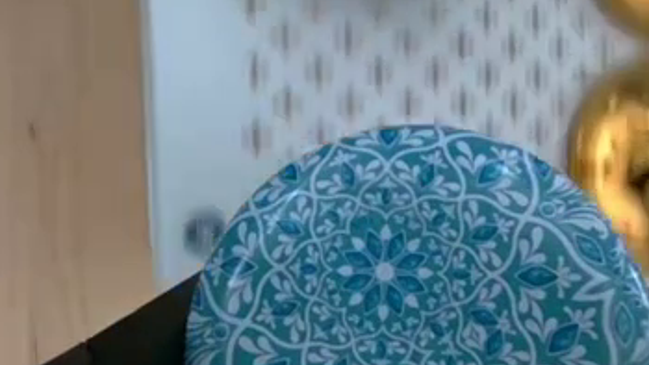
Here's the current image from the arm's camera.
Prompt: How far away from the viewer does the blue patterned disc at (425,327) sit?
Response: 74 mm

Prompt: How far away from the viewer does point (204,169) sit?
Response: 138 mm

Prompt: How far away from the viewer does point (269,97) sit?
Response: 140 mm

Prompt: How far away from the viewer does point (212,258) sit?
Response: 81 mm

Prompt: How far away from the viewer does point (204,123) sit?
Response: 138 mm

Prompt: How far away from the viewer does point (151,280) sit?
Response: 281 mm

Prompt: How much deeper does point (590,141) sit in the image than point (249,208)?
Response: 85 mm

Prompt: Measure how far point (269,97) and the blue patterned disc at (425,327) are from each other.
Response: 80 mm

